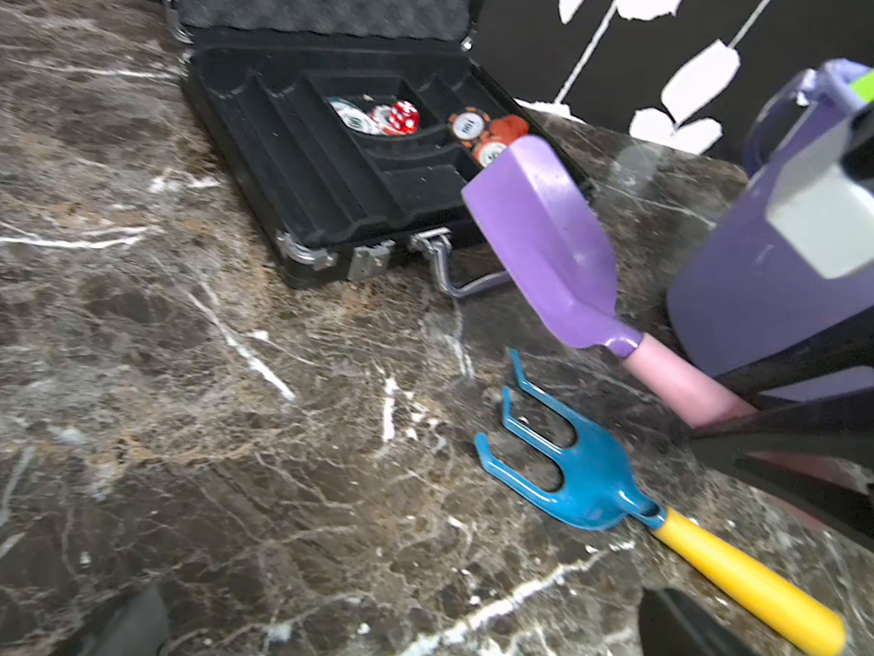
the black case @ (287, 155) relative offset (hand frame) - left 3.0 in, then up 1.4 in, then forward 11.4 in
the blue rake @ (575, 472) left or right of hand - right
TCP to the blue rake @ (575, 472) along tool axis - 6.0 in
